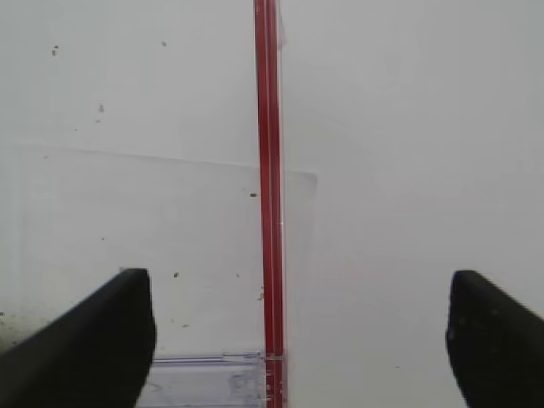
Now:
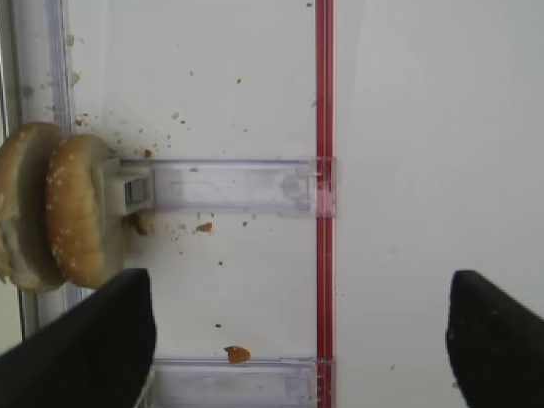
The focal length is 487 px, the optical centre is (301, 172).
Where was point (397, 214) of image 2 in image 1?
[354, 403]
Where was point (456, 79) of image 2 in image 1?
[416, 269]
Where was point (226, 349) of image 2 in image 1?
out of view
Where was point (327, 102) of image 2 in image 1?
[276, 294]
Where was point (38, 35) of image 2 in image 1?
out of view
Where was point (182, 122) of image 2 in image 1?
hidden
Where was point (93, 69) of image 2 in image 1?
[5, 266]
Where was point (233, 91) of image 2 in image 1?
[170, 285]
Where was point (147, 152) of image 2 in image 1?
hidden
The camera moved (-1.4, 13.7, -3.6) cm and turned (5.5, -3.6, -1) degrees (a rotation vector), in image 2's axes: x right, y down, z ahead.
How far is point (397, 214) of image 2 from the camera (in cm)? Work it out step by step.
Match in image 1: (354, 403)
Lens distortion: small
Without the rotation = (354, 403) rotated by (-5.5, 3.6, 1) degrees = (384, 467)
Shift in y = 467 − 214 = 253 px
Pixels from centre = 467 − 172 = 295 px
Depth = (focal length × move down − pixels from centre × move ahead) ÷ shift = (487 × 13.7 − 295 × (-3.6)) ÷ 253 = (6671.9 − (-1062)) ÷ 253 = 7733.9 ÷ 253 = 30.6 cm
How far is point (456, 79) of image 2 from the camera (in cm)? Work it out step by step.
Match in image 1: (416, 269)
Lens distortion: small
Without the rotation = (416, 269) rotated by (-5.5, 3.6, 1) degrees = (450, 323)
Shift in y = 323 − 79 = 244 px
Pixels from centre = 323 − 172 = 151 px
Depth = (focal length × move down − pixels from centre × move ahead) ÷ shift = (487 × 13.7 − 151 × (-3.6)) ÷ 244 = (6671.9 − (-543.6)) ÷ 244 = 7215.5 ÷ 244 = 29.6 cm
